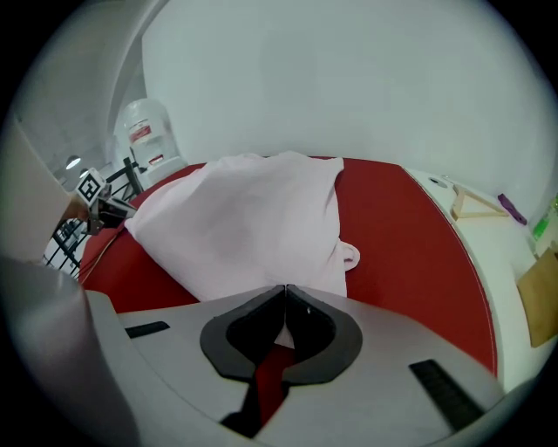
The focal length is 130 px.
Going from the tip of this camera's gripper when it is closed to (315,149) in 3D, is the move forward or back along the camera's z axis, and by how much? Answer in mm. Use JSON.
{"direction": "forward", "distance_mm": 357}

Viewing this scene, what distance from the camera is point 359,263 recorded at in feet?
0.406

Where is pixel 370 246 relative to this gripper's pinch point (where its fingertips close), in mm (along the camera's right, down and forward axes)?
(108, -24, 30)

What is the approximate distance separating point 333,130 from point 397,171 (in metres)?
0.253

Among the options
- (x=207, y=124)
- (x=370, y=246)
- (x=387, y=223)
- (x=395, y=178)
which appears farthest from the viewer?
(x=207, y=124)

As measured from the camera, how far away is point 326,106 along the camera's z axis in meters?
0.351

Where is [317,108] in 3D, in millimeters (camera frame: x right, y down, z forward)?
(114, -393, 366)

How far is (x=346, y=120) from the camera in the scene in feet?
1.170

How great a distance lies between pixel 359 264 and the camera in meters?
0.122

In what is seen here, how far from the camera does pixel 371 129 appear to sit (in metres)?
0.341

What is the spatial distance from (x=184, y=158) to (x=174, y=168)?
0.104 m

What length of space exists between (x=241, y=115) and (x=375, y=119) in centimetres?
52.8

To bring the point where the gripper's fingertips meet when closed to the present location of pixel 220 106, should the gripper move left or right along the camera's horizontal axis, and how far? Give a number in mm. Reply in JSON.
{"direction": "left", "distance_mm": 295}

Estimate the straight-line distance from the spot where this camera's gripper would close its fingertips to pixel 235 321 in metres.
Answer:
0.053

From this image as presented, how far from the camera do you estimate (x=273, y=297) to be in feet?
0.285

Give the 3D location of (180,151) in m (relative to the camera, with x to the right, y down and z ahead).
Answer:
(-0.746, -0.502, 0.724)

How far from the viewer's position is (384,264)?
0.385ft

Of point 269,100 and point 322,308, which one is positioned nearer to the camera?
point 322,308

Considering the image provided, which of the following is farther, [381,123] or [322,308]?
[381,123]

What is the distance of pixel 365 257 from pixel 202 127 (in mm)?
885

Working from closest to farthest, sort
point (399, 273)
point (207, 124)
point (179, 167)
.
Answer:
1. point (399, 273)
2. point (207, 124)
3. point (179, 167)

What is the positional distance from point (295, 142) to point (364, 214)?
0.428m

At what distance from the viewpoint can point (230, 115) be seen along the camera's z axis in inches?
18.89

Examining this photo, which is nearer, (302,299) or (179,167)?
(302,299)

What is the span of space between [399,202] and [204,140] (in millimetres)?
893

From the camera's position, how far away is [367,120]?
328mm

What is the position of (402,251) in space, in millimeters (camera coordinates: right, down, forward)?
(140, 34, 124)
